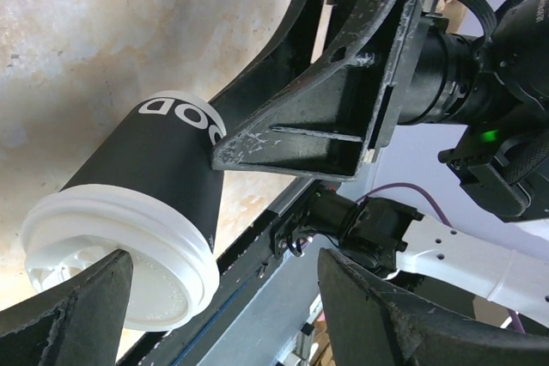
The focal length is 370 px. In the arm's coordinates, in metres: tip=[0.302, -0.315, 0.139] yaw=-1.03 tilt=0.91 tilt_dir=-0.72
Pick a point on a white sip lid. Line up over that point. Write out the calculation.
White sip lid: pixel (90, 219)
Spot straight below the gripper: (205, 243)
Gap right in the image ≈ -0.031 m
Gap up in the image ≈ 0.016 m
Image right, in the arm's axes = (cos(yaw), sin(yaw)) = (cos(-1.03), sin(-1.03)) = (0.515, -0.857)
Image up, in the arm's axes = (-sin(yaw), cos(yaw)) = (0.857, 0.515)
Move = gap right * image right + gap up * image up = -0.031 * (0.515, -0.857) + 0.016 * (0.857, 0.515) = (-0.002, 0.035) m
Goal = tip + move = (0.302, -0.315) + (-0.002, 0.035) = (0.300, -0.280) m
Distance to move = sqrt((-0.002)^2 + 0.035^2) = 0.035 m
Lined up before the move (within 0.02 m)? 0.035 >= 0.02, so no
